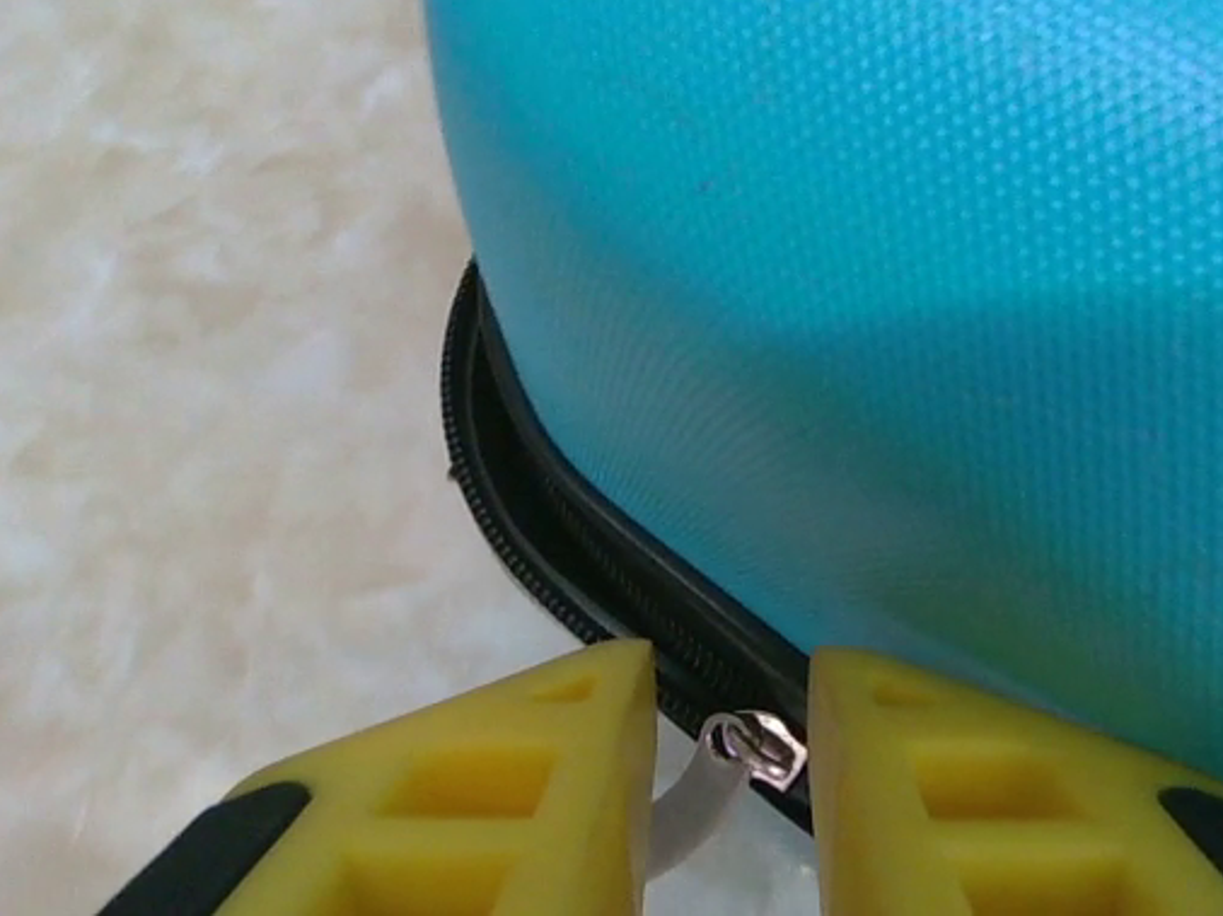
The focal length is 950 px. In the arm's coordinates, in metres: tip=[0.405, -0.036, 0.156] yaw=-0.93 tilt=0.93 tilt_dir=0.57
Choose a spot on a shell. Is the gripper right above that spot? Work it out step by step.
Shell: pixel (1009, 192)
Going straight down, the gripper lands at: (673, 771)
Offset right in the image ≈ 0.011 m
Offset up in the image ≈ 0.021 m
Image right, in the arm's axes = (cos(yaw), sin(yaw)) = (cos(-0.93), sin(-0.93)) = (0.598, -0.802)
Image up, in the arm's axes = (-sin(yaw), cos(yaw)) = (0.802, 0.598)
Move = offset right × image right + offset up × image up = 0.011 × (0.598, -0.802) + 0.021 × (0.802, 0.598) = (0.023, 0.004) m
New position = tip + move = (0.405, -0.036) + (0.023, 0.004) = (0.428, -0.032) m
Distance to move = √(0.023² + 0.004²) = 0.023 m
Lined up (within 0.02 m)? 0.023 ≥ 0.02, so no
